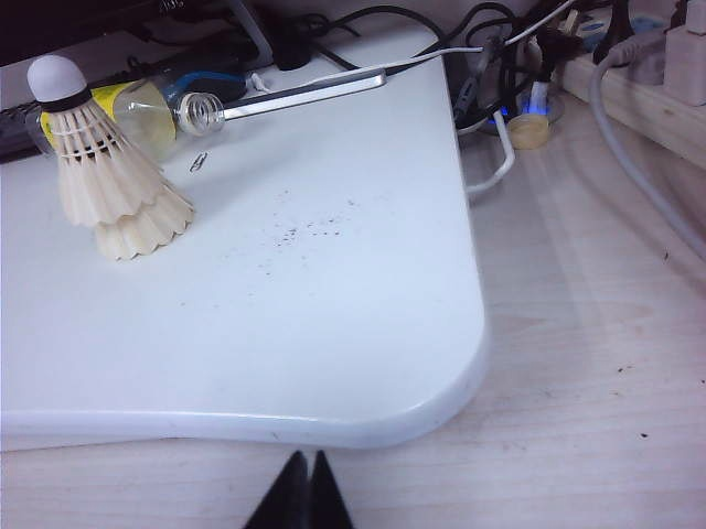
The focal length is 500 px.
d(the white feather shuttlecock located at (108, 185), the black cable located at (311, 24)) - 32.8 centimetres
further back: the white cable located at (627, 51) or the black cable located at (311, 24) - the black cable
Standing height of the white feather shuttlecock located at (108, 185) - 10.8 centimetres
